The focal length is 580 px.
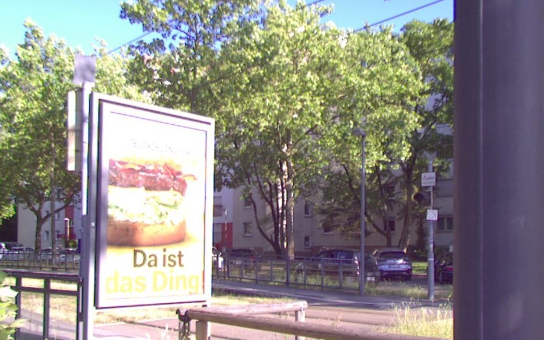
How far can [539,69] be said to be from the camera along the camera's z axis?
195 centimetres

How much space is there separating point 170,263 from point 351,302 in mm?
9517

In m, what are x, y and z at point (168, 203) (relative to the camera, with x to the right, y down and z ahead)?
(-1.06, 0.34, 5.94)

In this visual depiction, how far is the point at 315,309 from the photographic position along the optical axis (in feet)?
43.4

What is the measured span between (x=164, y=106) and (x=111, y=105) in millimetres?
590

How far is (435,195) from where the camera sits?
143ft

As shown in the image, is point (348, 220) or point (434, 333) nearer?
point (434, 333)

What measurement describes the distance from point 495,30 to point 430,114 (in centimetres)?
3925

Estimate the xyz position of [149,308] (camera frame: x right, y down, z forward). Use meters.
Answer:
(-1.21, 1.33, 5.66)

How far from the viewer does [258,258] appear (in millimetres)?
19191

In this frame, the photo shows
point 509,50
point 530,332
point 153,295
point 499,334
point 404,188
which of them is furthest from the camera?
point 404,188

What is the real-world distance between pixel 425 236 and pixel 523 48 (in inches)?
1748

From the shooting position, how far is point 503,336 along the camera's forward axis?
8.06 metres

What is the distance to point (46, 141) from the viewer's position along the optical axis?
115ft

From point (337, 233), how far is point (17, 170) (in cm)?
2676

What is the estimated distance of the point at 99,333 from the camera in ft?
30.2

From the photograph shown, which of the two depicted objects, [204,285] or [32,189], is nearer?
[204,285]

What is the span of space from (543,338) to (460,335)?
116 cm

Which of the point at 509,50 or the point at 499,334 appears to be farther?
the point at 499,334

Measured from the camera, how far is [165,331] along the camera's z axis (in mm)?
9380

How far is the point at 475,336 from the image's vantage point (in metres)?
8.20

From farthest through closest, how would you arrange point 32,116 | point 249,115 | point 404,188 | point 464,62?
point 404,188 → point 32,116 → point 249,115 → point 464,62

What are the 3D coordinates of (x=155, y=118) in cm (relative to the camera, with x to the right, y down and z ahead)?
(-115, -49, 589)
